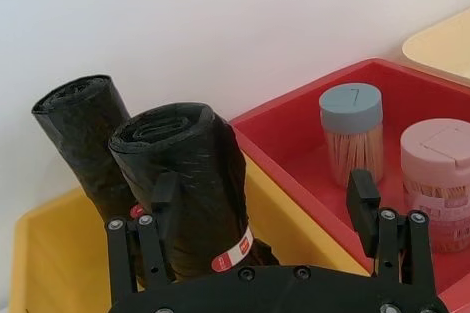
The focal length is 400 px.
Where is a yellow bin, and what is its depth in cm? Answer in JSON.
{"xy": [46, 302], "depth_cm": 25.9}
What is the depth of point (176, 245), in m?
0.184
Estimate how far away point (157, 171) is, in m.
0.162
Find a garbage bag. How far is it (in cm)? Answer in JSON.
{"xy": [186, 182], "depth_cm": 16.6}
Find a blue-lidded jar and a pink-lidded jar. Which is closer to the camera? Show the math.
Blue-lidded jar: pixel (352, 131), depth ≈ 30.0 cm
Pink-lidded jar: pixel (444, 176), depth ≈ 22.9 cm
Comparison: 22.9 < 30.0
Closer: pink-lidded jar
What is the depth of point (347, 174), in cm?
32.7
